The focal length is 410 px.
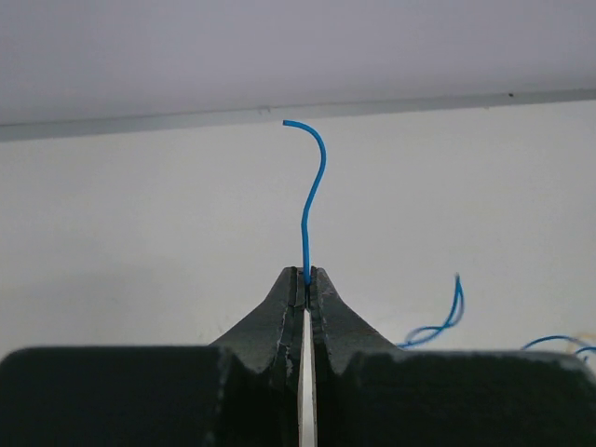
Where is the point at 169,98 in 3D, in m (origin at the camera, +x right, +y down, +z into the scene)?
(-0.145, -0.141, 0.456)

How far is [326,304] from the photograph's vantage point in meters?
0.10

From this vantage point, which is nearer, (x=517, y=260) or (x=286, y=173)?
(x=286, y=173)

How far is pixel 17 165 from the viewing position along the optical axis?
1.401ft

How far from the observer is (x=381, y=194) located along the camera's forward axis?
1.684ft

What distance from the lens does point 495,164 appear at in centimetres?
57.2

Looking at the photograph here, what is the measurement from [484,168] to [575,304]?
8.94 inches

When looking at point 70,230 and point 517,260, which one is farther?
point 517,260

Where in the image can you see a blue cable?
(315, 185)

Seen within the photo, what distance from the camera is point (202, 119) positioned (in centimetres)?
48.5

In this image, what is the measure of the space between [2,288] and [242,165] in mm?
272

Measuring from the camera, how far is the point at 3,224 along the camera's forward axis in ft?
1.34

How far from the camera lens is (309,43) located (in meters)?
0.41

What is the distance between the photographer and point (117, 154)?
0.45 m

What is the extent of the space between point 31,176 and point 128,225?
0.11 m

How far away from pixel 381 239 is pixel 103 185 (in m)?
0.32

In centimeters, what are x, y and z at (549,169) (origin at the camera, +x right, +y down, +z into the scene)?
(38.6, -8.3, 59.5)

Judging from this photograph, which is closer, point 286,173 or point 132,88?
point 132,88
